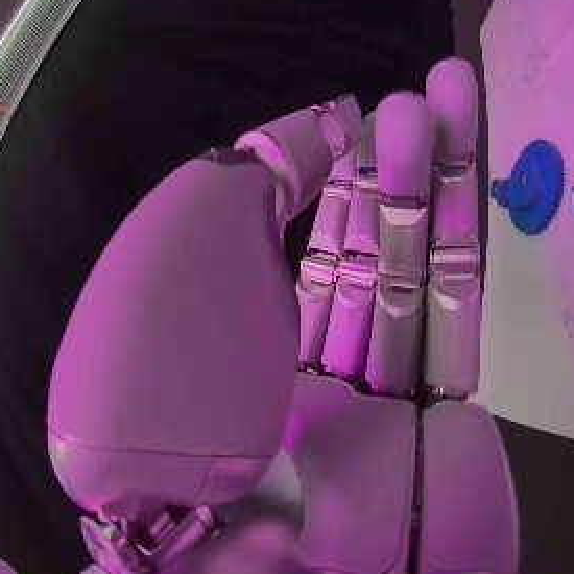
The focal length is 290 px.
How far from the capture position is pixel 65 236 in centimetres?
69.9

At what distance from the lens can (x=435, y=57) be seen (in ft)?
1.967

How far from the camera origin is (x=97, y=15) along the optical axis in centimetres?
82.5

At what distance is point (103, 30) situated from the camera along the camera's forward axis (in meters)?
0.800

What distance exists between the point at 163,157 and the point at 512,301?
77.5 centimetres

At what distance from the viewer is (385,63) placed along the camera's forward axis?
0.619 metres

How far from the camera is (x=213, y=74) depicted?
0.692 m

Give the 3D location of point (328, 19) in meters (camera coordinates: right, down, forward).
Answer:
(0.134, -0.605, 0.652)

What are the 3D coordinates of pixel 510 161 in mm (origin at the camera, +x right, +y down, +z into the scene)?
(222, -84, 217)

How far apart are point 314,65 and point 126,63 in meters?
0.672

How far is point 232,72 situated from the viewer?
2.242 feet

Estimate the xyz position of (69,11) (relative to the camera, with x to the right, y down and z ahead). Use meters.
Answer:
(-1.126, -1.069, 0.866)

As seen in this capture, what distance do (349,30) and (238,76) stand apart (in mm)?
338

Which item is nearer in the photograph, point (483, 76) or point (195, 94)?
point (483, 76)

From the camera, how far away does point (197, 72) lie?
0.701m

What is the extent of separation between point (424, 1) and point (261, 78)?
1.811 feet

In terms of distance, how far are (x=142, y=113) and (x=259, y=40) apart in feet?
1.318

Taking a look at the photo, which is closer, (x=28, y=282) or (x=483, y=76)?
(x=483, y=76)

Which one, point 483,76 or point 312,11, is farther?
point 312,11

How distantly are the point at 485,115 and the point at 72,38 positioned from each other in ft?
5.059

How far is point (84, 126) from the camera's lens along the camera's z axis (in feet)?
2.432
